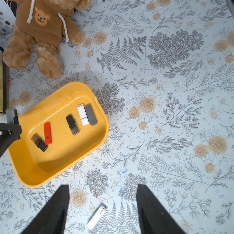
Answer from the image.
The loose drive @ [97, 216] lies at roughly 0.313 m from the camera.
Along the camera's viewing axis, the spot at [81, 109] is 0.355 m out.
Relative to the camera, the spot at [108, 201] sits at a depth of 0.325 m.
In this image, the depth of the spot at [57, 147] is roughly 0.348 m.
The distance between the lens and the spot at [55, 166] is 0.340 m.
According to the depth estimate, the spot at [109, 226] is 0.316 m from the camera.
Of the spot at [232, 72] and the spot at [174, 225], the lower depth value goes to the spot at [174, 225].
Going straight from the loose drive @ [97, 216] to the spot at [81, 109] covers 0.253 m.
